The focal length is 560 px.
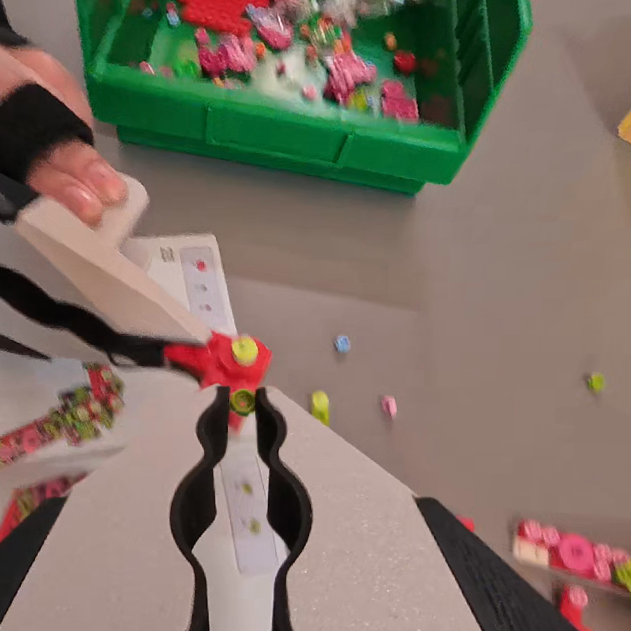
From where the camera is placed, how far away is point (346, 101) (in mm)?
422

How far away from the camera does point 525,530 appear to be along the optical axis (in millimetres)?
251

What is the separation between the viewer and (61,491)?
0.705ft

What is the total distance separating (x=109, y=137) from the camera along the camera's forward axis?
361 mm

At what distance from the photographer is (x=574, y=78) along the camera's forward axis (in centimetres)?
50.2

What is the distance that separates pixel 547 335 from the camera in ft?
1.113

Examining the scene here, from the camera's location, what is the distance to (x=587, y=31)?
1.798 feet

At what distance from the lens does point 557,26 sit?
54.3cm
